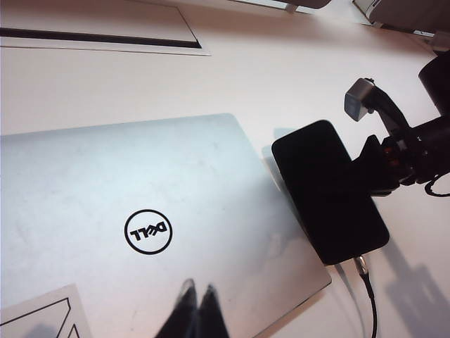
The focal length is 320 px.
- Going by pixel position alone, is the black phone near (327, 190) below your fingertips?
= no
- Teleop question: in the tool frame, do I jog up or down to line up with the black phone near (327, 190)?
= down
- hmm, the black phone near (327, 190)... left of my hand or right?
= right
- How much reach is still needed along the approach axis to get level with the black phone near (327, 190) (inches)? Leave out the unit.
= 9.4
